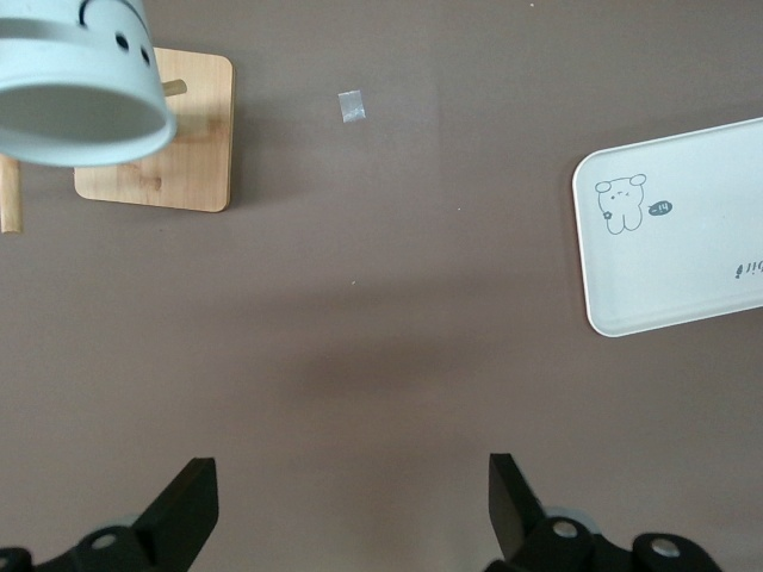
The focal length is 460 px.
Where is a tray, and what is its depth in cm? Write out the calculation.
Position in the image: (669, 209)
Endpoints: (659, 139), (695, 319)
Span in the image = sqrt((695 - 659)^2 + (319 - 139)^2) = 184 px
Physical span: about 22.1 cm
Distance = focal length * physical span / span in the image = 460 * 22.1 / 184 = 55.2 cm
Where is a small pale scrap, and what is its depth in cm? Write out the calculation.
Position in the image: (351, 100)
Endpoints: (349, 92), (355, 120)
Span in the image = sqrt((355 - 349)^2 + (120 - 92)^2) = 29 px
Physical span: about 3.0 cm
Distance = focal length * physical span / span in the image = 460 * 3.0 / 29 = 47.6 cm
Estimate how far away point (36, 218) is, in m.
0.50
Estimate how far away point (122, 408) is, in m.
0.55
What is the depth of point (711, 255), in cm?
54.5
